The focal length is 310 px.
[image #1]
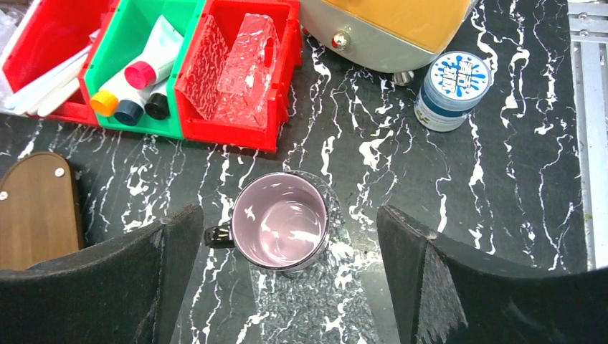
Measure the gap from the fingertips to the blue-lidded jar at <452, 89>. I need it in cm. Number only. 26.1
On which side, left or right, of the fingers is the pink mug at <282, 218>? left
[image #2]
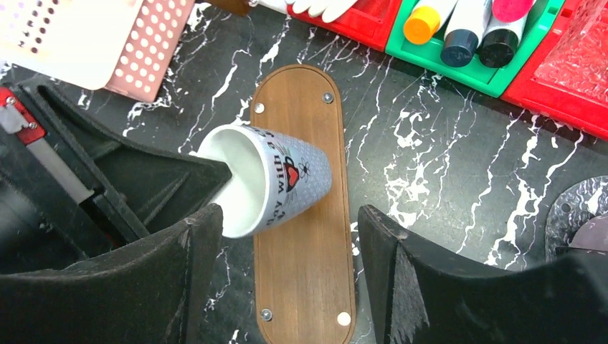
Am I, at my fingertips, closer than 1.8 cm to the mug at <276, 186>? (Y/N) N
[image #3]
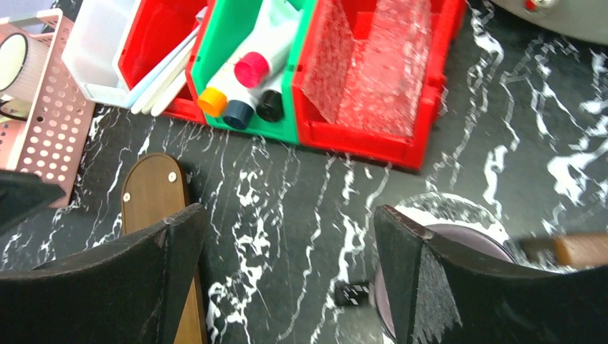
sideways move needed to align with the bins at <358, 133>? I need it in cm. right by 5.8
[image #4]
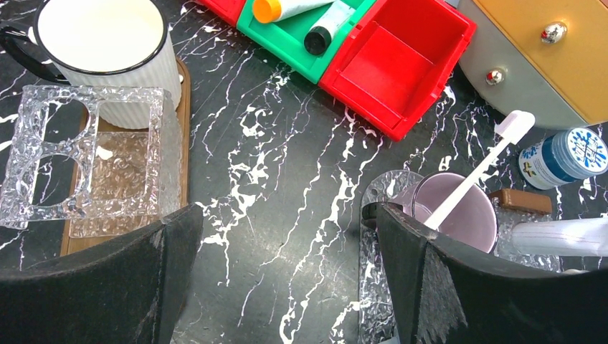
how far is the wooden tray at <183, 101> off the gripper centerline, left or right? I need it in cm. left by 11.8
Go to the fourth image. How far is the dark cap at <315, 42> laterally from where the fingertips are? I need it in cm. right by 2.4
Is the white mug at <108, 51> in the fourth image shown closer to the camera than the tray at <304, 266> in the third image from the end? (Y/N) Y
